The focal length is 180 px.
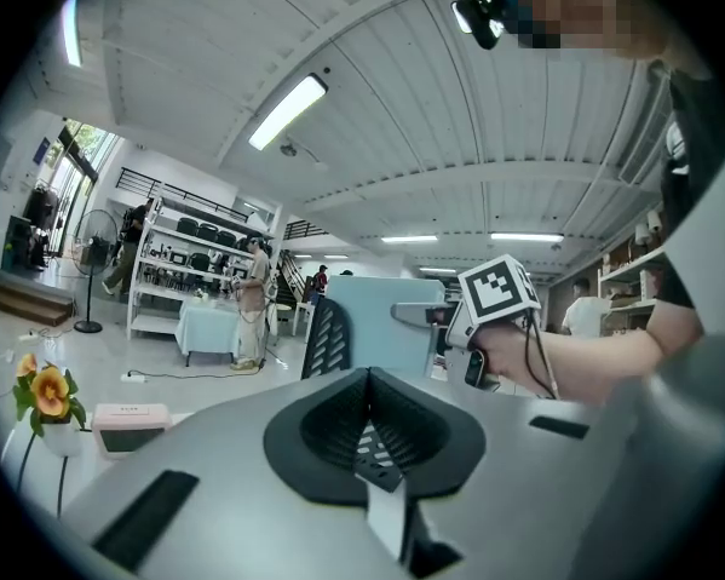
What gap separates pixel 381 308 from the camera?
0.30 m

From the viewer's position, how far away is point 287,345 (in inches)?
123.21

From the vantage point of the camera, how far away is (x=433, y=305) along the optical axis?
0.754 ft

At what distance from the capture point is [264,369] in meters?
2.05

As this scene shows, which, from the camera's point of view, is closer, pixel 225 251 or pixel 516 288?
pixel 516 288

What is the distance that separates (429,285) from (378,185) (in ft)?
9.01

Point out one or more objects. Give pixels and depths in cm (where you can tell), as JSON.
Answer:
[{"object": "pink box", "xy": [130, 424]}, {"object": "light blue folder", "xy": [377, 331], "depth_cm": 30.1}, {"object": "black mesh file holder", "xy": [323, 339]}]

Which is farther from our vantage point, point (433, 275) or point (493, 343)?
point (433, 275)

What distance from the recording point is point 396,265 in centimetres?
512.1

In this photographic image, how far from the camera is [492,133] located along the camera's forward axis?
1.21 meters

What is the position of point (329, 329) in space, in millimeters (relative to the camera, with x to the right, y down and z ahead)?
(-64, 78, 349)

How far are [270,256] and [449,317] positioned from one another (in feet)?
10.78

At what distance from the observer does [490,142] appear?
1.32 meters

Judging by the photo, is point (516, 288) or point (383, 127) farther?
point (383, 127)

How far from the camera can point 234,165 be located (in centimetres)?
234.7

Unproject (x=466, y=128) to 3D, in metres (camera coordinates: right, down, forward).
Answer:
(1.028, -1.592, 1.274)

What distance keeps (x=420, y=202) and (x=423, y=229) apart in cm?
110.3

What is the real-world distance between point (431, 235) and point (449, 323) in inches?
138.59
